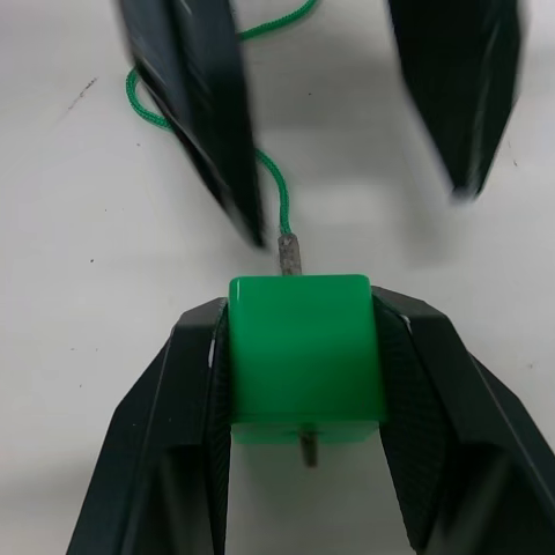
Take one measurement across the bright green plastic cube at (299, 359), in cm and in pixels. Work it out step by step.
Physical size ≈ 2.6 cm
Edge pixels: (231, 361), (377, 357)
Apparent size = √((377 - 231)² + (361 - 357)²) = 146 px
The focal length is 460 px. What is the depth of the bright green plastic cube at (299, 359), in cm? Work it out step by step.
Distance from the camera = focal length · physical size / apparent size = 460 · 2.6 / 146 = 8.2 cm
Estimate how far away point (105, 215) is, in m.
0.126
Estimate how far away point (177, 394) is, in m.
0.065
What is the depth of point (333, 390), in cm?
7.8
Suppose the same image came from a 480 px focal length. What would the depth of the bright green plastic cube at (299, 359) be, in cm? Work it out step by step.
Distance from the camera = focal length · physical size / apparent size = 480 · 2.6 / 146 = 8.5 cm
